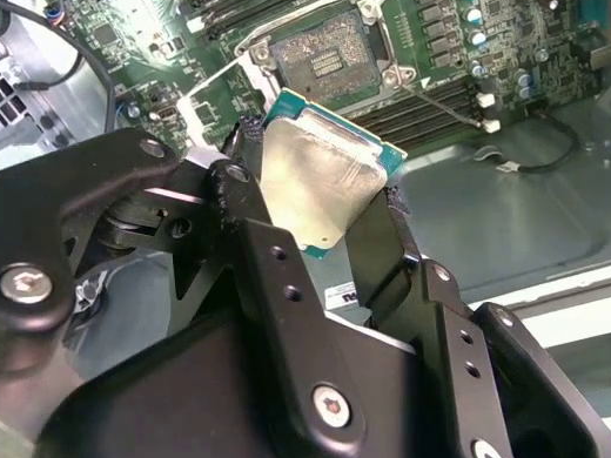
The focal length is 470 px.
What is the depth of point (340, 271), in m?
0.284
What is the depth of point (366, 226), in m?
0.150
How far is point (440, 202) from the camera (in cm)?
29.9
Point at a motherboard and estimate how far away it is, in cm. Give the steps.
Location: (398, 26)
Opposite edges: (82, 40), (599, 40)
Span in the image = 599 - 82 = 517 px
Actual span ≈ 31.7 cm
Distance = focal length · actual span / span in the image = 470 · 31.7 / 517 = 28.8 cm
